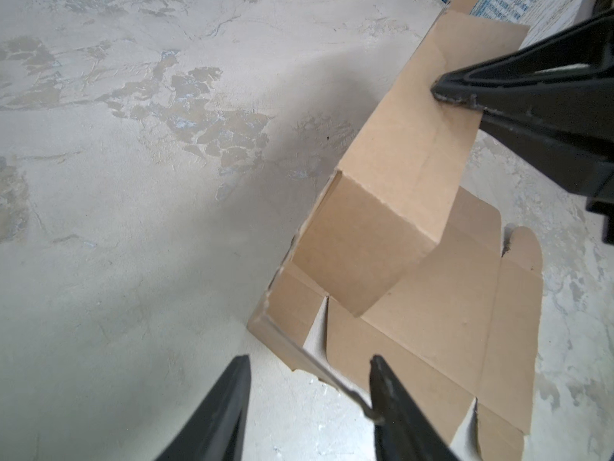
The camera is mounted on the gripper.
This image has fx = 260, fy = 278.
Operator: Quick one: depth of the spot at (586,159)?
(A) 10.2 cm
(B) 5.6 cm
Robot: (A)
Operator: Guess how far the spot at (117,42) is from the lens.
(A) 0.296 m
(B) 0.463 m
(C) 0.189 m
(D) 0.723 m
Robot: (A)
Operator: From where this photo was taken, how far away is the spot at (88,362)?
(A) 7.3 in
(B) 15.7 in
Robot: (A)
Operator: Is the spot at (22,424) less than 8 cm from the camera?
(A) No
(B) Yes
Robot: (A)
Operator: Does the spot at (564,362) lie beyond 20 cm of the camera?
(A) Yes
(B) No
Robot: (A)
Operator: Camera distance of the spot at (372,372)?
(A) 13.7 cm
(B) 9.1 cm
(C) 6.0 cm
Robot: (B)
